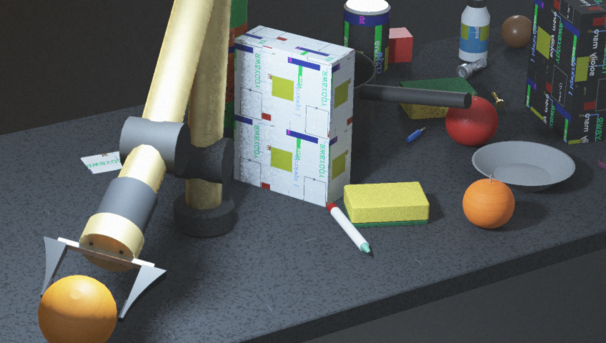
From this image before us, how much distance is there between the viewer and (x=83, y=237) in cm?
175.7

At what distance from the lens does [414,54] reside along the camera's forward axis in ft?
8.859

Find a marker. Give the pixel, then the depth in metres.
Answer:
[349, 228], 2.123 metres

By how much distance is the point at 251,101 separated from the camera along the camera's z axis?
2.202 m

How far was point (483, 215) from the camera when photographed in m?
2.125

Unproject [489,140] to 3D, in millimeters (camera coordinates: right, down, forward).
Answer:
(273, -45, 2405)

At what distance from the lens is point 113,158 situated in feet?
7.604

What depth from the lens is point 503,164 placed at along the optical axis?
2322 millimetres

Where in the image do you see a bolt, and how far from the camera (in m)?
(470, 68), 2.599 m

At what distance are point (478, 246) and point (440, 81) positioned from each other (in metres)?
0.460

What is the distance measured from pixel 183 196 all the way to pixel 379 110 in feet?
1.511

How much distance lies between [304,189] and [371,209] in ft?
0.376

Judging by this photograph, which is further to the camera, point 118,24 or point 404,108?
point 118,24

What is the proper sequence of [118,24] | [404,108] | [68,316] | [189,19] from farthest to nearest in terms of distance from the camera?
[118,24] → [404,108] → [189,19] → [68,316]

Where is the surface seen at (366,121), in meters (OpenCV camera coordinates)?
(0.091, -0.071, 2.327)

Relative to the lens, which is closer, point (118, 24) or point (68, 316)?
point (68, 316)

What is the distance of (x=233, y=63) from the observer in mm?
2385

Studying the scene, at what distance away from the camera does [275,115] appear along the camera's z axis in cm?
218.9

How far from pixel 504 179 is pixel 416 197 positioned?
0.579 feet
